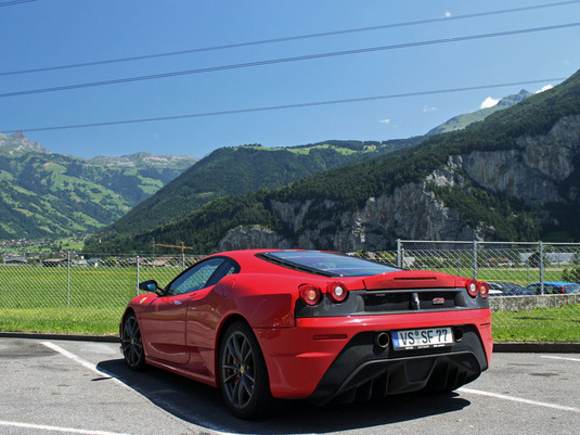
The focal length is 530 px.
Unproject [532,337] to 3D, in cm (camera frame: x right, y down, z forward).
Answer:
(367, 182, 800)

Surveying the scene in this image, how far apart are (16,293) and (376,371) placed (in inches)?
726

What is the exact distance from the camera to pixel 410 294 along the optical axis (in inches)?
158

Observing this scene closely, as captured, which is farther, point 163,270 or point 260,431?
point 163,270

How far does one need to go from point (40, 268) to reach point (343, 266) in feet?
45.1

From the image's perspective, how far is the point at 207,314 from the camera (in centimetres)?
461

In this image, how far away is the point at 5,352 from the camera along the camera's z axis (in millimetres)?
7989

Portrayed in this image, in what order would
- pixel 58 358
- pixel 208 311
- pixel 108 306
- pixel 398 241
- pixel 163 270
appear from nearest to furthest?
pixel 208 311, pixel 58 358, pixel 398 241, pixel 163 270, pixel 108 306

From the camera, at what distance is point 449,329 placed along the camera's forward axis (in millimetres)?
4062

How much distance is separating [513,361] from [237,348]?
4.33 m

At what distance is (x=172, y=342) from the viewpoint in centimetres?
524

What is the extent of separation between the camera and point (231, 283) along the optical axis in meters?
4.44

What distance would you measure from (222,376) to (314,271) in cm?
118

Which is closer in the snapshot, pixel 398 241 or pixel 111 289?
pixel 398 241

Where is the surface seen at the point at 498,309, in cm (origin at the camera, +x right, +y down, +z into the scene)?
(492, 218, 1250)

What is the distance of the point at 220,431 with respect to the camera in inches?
149

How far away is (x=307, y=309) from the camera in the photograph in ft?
12.1

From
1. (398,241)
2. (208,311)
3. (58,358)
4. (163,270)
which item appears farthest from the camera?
(163,270)

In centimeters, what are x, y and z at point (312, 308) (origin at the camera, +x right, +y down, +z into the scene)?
(16, 64, 369)

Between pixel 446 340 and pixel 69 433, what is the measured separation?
283 cm

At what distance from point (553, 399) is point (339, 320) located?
238 cm

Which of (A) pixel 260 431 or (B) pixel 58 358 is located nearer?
(A) pixel 260 431

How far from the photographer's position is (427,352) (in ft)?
12.8
